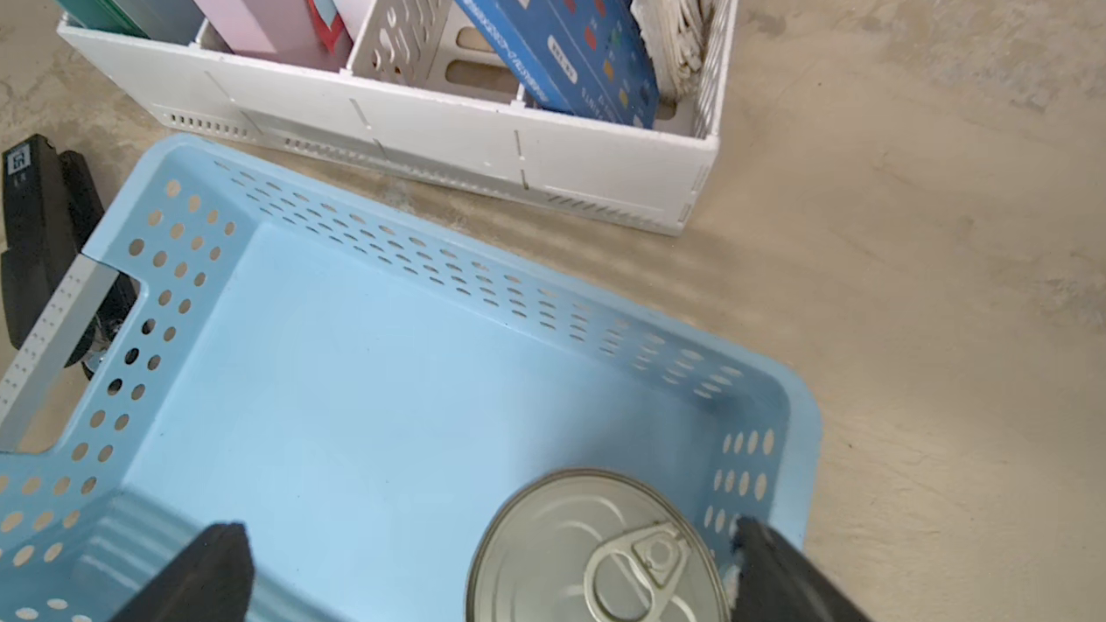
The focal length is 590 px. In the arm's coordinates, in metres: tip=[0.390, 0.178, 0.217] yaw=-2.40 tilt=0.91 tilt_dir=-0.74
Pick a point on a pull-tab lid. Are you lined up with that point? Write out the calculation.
Pull-tab lid: pixel (599, 618)
Going straight down, the gripper lands at: (524, 547)
Error right in the image ≈ 0.022 m
Error up in the image ≈ -0.016 m
Image right, in the arm's axes = (cos(yaw), sin(yaw)) = (cos(-2.40), sin(-2.40)) = (-0.737, -0.675)
Image up, in the arm's axes = (-sin(yaw), cos(yaw)) = (0.675, -0.737)
Move = error right × image right + error up × image up = 0.022 × (-0.737, -0.675) + (-0.016) × (0.675, -0.737) = (-0.027, -0.003) m
Goal = tip + move = (0.390, 0.178) + (-0.027, -0.003) = (0.363, 0.175) m
Length of the move = √((-0.027)² + (-0.003)²) = 0.027 m
Lined up (within 0.02 m)? 0.027 ≥ 0.02, so no
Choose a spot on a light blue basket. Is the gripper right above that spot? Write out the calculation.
Light blue basket: pixel (349, 374)
Going straight down, the gripper lands at: (524, 547)
Error right in the image ≈ -0.097 m
Error up in the image ≈ 0.072 m
Image right, in the arm's axes = (cos(yaw), sin(yaw)) = (cos(-2.40), sin(-2.40)) = (-0.737, -0.675)
Image up, in the arm's axes = (-sin(yaw), cos(yaw)) = (0.675, -0.737)
Move = error right × image right + error up × image up = -0.097 × (-0.737, -0.675) + 0.072 × (0.675, -0.737) = (0.120, 0.012) m
Goal = tip + move = (0.390, 0.178) + (0.120, 0.012) = (0.510, 0.190) m
Length of the move = √(0.120² + 0.012²) = 0.121 m
Lined up (within 0.02 m)? 0.121 ≥ 0.02, so no
